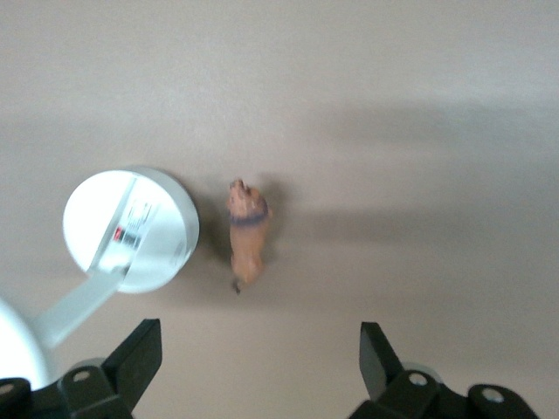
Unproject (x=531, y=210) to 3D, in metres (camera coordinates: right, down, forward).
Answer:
(0.232, -0.002, 0.312)

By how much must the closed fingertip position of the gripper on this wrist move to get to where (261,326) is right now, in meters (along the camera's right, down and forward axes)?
(-0.012, 0.060, 0.201)

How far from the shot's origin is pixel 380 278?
34.1 cm

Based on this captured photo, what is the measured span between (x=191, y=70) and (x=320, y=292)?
0.807 feet

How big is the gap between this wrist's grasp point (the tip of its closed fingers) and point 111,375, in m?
0.07

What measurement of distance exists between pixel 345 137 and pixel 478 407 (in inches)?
9.69

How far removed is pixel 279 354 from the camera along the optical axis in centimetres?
37.4

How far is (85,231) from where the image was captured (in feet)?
1.02

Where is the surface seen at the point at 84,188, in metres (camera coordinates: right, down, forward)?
(-0.176, -0.022, 0.299)

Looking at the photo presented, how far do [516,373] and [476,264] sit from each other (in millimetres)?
139

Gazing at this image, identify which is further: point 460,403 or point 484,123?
point 484,123

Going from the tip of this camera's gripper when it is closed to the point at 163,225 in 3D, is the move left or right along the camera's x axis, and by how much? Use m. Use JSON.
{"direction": "left", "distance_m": 0.096}

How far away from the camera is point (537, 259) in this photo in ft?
1.06

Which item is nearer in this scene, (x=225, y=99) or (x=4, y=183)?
(x=225, y=99)

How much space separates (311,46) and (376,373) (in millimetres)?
259

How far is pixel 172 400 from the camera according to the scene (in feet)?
1.32

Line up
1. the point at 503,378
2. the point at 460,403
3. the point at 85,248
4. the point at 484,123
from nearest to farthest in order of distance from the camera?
the point at 460,403 → the point at 484,123 → the point at 85,248 → the point at 503,378

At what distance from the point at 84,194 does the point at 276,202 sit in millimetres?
173

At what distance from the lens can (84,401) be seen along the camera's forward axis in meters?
0.09

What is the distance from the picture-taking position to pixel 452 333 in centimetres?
35.2

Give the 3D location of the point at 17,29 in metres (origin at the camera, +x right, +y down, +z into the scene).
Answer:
(-0.235, -0.163, 0.299)

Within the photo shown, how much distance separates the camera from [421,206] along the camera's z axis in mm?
318

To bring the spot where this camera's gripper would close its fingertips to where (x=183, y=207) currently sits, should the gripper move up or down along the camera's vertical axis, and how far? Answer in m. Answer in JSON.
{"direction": "up", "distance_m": 0.068}

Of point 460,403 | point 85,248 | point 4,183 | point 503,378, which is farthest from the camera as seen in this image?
point 503,378

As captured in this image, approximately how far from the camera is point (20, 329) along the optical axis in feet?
0.47

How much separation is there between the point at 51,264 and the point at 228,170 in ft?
0.73
